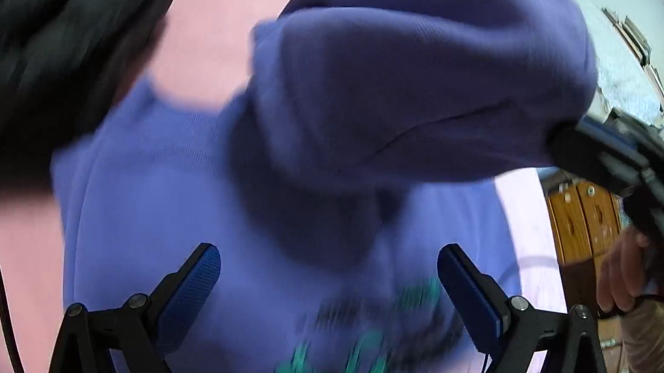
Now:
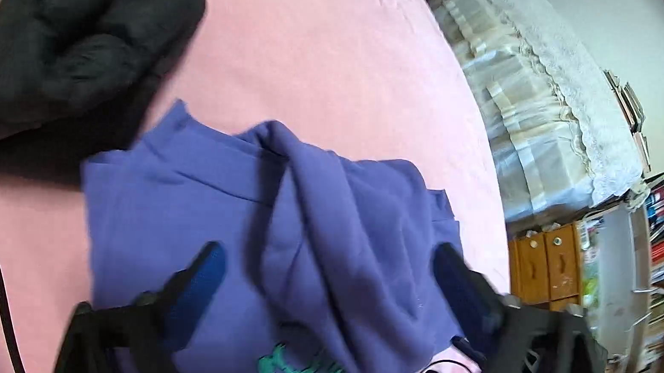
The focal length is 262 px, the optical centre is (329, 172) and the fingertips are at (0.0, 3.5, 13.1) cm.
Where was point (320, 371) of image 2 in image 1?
[359, 371]
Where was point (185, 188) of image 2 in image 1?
[166, 172]
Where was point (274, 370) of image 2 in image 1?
out of view
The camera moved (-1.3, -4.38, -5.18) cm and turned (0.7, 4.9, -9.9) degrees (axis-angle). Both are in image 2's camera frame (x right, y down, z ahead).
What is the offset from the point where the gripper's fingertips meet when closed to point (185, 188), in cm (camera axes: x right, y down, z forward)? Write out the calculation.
In image 1: (166, 172)
Lens distortion: too large to triangulate
Depth by eye ≈ 22.0 cm
Right of the camera ≈ -13.5 cm
Down from the camera ≈ 1.5 cm
Offset = (right, down, depth) − fingertips = (-13.5, 1.5, 22.0) − (0.0, 3.5, 13.1) = (-13.5, -2.0, 8.9) cm
Would the fingertips close on that exact spot? no
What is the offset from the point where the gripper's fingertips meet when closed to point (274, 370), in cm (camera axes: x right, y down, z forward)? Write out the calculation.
In image 1: out of view, so can't triangulate
Depth by eye ≈ 20.4 cm
Right of the camera ≈ -5.5 cm
Down from the camera ≈ 19.9 cm
Offset = (right, down, depth) − fingertips = (-5.5, 19.9, 20.4) − (0.0, 3.5, 13.1) = (-5.5, 16.4, 7.3) cm
Would the fingertips close on that exact spot? no
